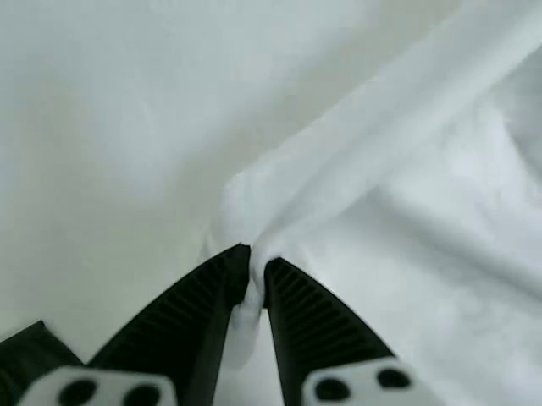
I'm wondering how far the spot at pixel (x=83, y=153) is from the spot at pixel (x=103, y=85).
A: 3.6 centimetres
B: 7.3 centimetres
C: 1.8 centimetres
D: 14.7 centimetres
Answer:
A
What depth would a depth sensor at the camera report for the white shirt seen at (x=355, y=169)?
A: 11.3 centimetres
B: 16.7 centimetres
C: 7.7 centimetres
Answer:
B
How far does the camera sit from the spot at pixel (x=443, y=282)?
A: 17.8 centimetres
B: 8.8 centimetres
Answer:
A
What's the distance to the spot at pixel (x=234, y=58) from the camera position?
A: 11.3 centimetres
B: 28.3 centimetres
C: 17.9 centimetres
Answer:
C
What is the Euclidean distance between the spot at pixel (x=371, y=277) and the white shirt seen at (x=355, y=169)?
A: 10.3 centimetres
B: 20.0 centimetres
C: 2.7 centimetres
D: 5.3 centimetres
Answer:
D
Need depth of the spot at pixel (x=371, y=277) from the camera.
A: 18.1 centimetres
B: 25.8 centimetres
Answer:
A
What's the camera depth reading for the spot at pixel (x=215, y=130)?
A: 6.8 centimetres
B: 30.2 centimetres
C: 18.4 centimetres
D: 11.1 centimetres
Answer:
C
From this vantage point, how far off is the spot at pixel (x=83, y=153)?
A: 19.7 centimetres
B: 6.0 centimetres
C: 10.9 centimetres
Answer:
A
